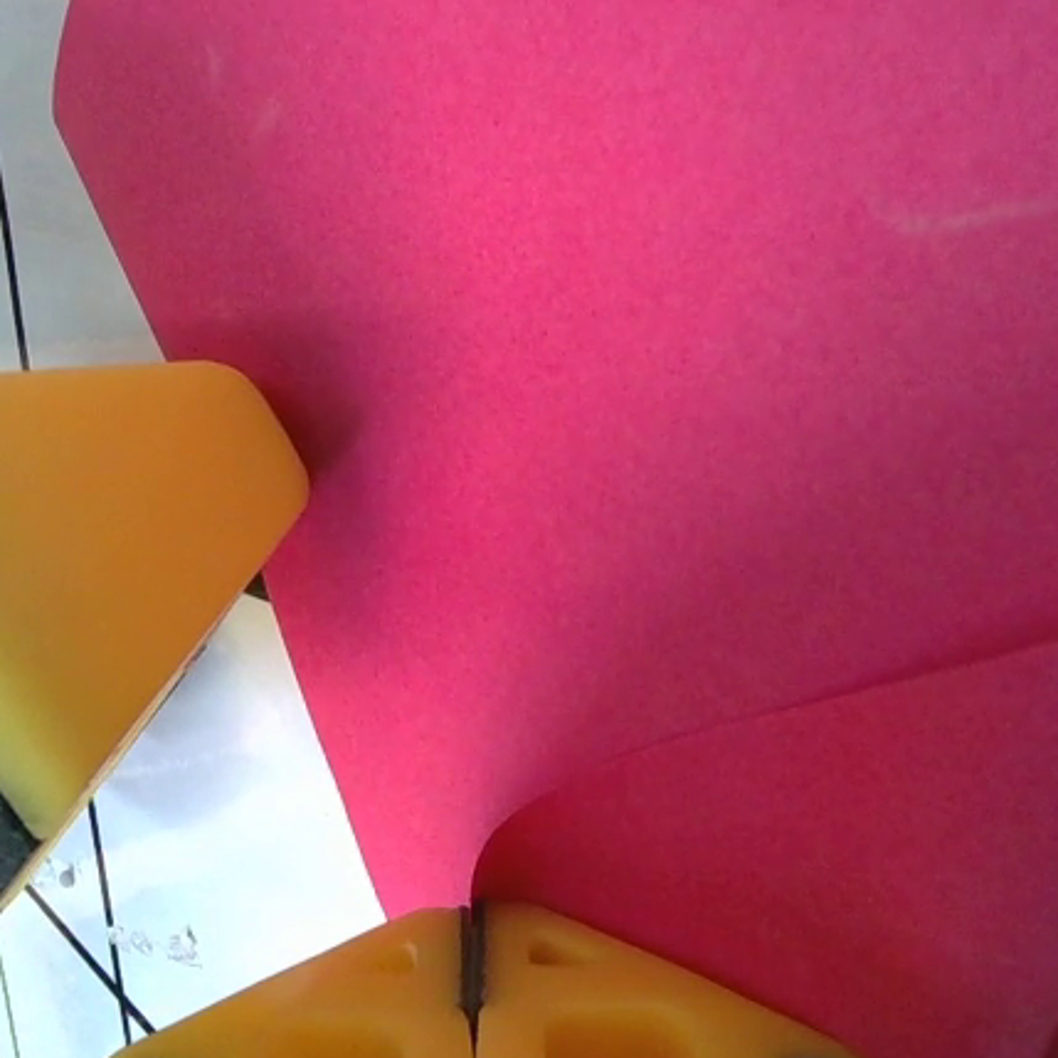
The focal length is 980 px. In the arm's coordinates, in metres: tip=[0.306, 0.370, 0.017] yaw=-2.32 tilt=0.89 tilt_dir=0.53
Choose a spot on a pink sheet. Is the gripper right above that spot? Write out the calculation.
Pink sheet: at (741, 358)
Where the gripper would land: (505, 945)
Gap right in the picture ~ 0.024 m
Gap up in the picture ~ 0.055 m
Picture right, in the arm's axes = (cos(yaw), sin(yaw)) = (cos(-2.32), sin(-2.32)) = (-0.681, -0.732)
Picture up, in the arm's axes = (-sin(yaw), cos(yaw)) = (0.732, -0.681)
Move = gap right * picture right + gap up * picture up = 0.024 * (-0.681, -0.732) + 0.055 * (0.732, -0.681) = (0.024, -0.055) m
New position = tip + move = (0.306, 0.370) + (0.024, -0.055) = (0.330, 0.315) m
Length of the move = sqrt(0.024**2 + (-0.055)**2) = 0.060 m
Lined up (within 0.02 m)? 0.060 >= 0.02, so no
